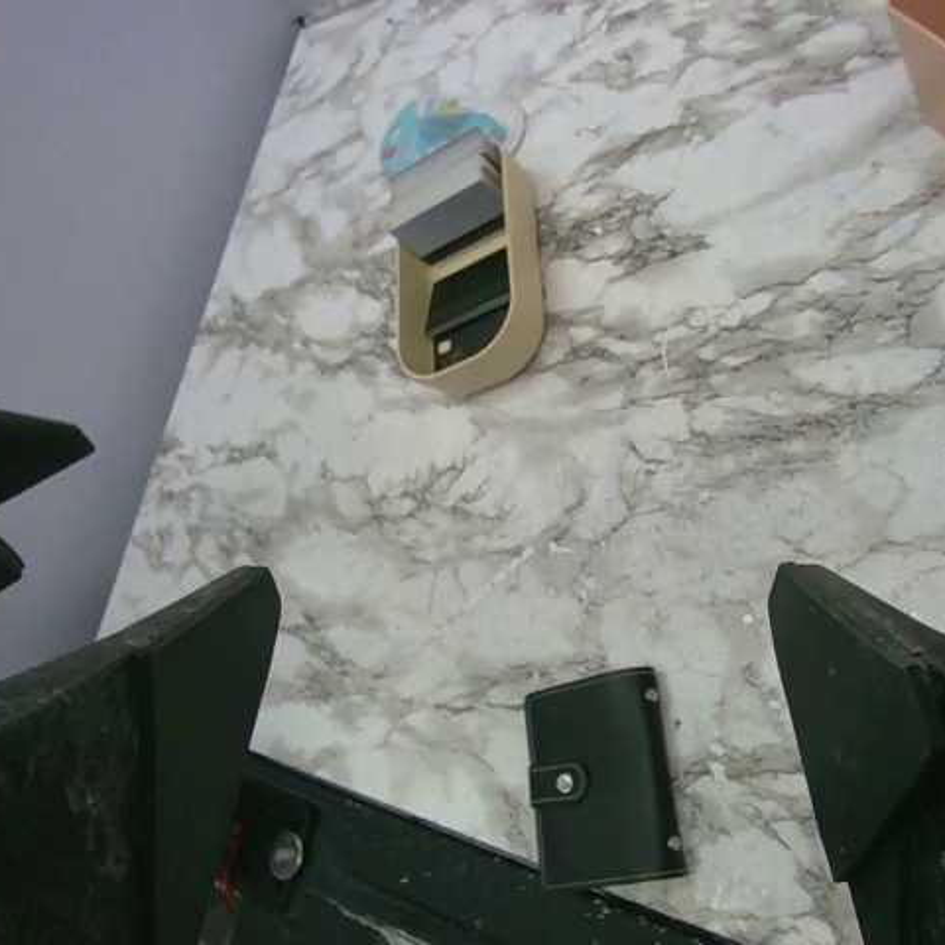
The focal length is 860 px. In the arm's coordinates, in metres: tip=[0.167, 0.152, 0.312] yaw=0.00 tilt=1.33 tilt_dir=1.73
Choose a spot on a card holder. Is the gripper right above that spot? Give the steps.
Card holder: at (601, 776)
Going straight down, the gripper lands at: (915, 734)
Error right in the image: about -0.155 m
Error up in the image: about -0.012 m
Image right, in the arm's axes = (cos(yaw), sin(yaw)) = (cos(0.00), sin(0.00)) = (1.000, 0.000)
Image up, in the arm's axes = (-sin(yaw), cos(yaw)) = (0.000, 1.000)
Move = error right * image right + error up * image up = -0.155 * (1.000, 0.000) + (-0.012) * (0.000, 1.000) = (-0.155, -0.012) m
New position = tip + move = (0.167, 0.152) + (-0.155, -0.012) = (0.012, 0.140) m
Distance to move = sqrt((-0.155)^2 + (-0.012)^2) = 0.155 m
Lined up (within 0.02 m)? 0.155 >= 0.02, so no
